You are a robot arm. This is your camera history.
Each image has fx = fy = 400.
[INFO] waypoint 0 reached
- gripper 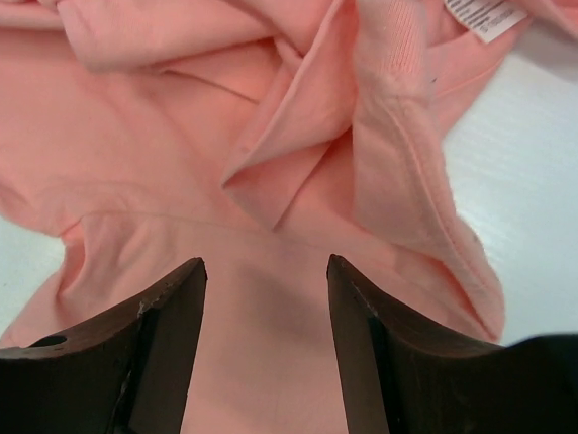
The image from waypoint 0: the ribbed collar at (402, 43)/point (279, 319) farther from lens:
point (279, 319)
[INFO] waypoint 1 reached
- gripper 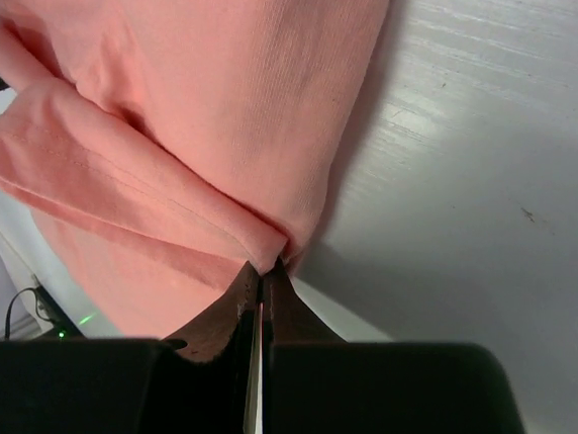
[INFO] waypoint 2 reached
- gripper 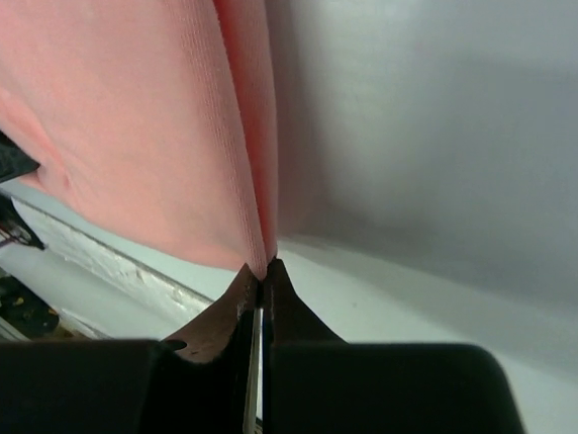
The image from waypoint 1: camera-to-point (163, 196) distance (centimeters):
15.1
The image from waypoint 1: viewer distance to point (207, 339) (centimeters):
7.7
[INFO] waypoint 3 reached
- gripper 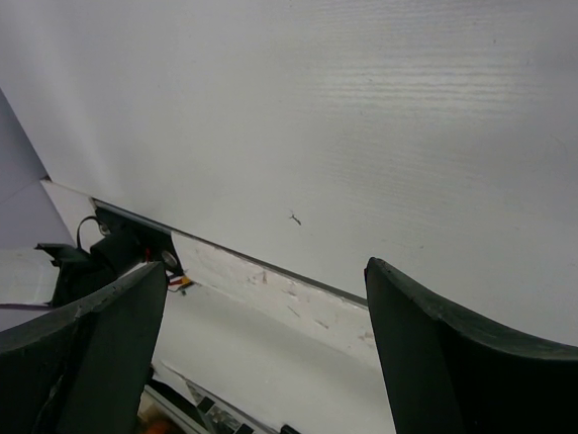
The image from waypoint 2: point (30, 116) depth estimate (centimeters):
18.4
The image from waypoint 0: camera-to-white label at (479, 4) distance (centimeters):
17.3
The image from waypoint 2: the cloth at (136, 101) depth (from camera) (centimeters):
12.5
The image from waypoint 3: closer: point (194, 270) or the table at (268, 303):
table at (268, 303)
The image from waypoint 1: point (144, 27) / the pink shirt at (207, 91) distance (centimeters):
3.1
